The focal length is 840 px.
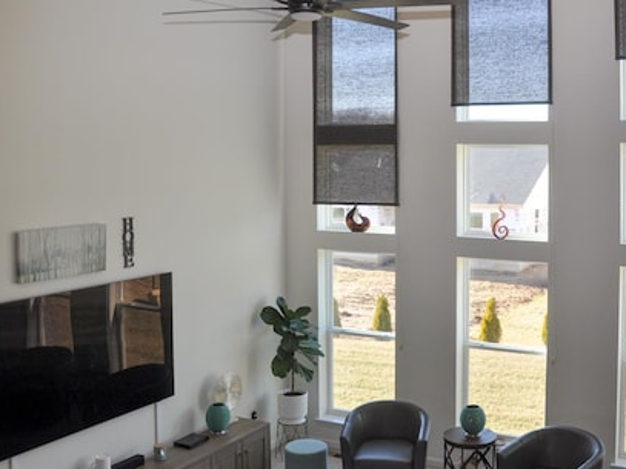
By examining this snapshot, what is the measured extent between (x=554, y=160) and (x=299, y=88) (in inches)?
107

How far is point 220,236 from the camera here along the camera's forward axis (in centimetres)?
783

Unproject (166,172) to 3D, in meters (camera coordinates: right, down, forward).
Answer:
(-1.23, -0.52, 7.15)

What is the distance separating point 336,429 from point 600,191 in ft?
11.9

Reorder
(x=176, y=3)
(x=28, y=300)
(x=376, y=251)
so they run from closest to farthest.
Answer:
(x=28, y=300)
(x=176, y=3)
(x=376, y=251)

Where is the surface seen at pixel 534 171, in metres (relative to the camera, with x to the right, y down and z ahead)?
(2.06, -0.59, 7.65)

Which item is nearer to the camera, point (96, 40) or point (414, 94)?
point (96, 40)

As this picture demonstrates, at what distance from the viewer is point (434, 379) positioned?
8134mm

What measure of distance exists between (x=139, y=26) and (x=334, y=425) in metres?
4.43

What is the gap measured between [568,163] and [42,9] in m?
4.51

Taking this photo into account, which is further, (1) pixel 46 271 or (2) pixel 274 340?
(2) pixel 274 340

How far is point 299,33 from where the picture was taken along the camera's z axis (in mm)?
8518

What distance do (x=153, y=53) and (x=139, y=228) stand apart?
1.45m

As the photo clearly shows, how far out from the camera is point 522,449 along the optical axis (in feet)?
22.5

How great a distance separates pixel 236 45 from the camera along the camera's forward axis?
791 centimetres

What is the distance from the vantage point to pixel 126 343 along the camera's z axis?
6810 millimetres

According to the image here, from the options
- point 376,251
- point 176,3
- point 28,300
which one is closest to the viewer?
point 28,300

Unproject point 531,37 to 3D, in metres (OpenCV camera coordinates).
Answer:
(1.97, -1.78, 7.41)

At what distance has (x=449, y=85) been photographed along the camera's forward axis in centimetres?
782

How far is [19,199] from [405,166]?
369 cm

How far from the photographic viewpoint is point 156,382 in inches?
281

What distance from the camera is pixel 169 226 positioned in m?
7.22

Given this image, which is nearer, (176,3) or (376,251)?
(176,3)
